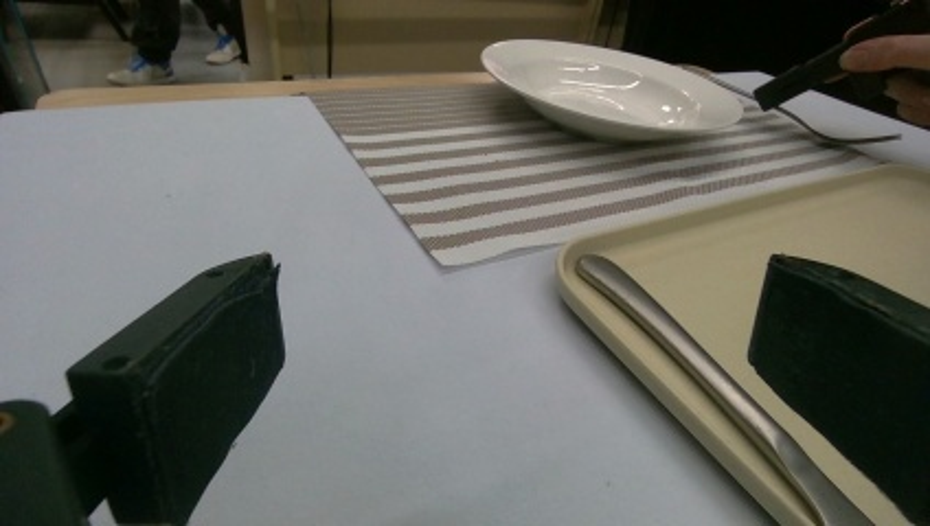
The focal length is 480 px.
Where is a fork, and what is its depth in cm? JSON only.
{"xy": [880, 139], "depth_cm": 46.2}
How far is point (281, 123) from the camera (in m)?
0.327
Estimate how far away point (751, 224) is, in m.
0.287
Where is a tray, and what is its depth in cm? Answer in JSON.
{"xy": [849, 222], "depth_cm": 30.7}
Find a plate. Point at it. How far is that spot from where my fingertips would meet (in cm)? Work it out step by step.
Where the fingertips would meet: pixel (507, 271), depth ≈ 11.2 cm
Plate: pixel (621, 97), depth ≈ 44.2 cm
Forward = object depth − fingertip depth = 44.2 − 11.2 = 33.0 cm
Right of the fingertips ≈ 13.6 cm
Down from the fingertips ≈ -15.7 cm
Distance = √(forward² + right² + down²) = √(33.0² + 13.6² + (-15.7)²) = 39.0 cm
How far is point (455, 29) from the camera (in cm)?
163.6
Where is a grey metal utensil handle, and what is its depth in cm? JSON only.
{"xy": [602, 272], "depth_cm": 21.9}
